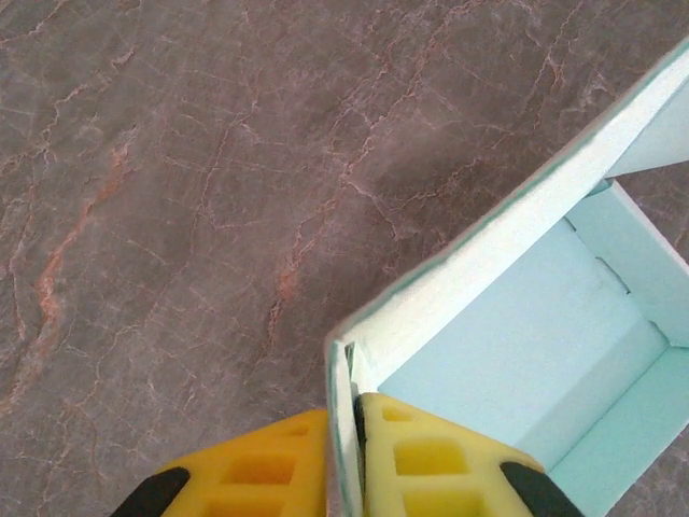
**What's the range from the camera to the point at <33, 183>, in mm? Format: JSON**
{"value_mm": 204}

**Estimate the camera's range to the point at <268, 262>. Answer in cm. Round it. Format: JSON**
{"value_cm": 21}

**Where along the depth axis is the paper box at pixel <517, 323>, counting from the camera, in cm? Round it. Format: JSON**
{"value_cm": 22}

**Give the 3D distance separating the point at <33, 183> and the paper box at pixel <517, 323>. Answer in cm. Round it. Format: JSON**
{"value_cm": 25}

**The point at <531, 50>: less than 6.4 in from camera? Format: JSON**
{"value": false}

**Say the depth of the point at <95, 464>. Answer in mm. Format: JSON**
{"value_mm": 196}

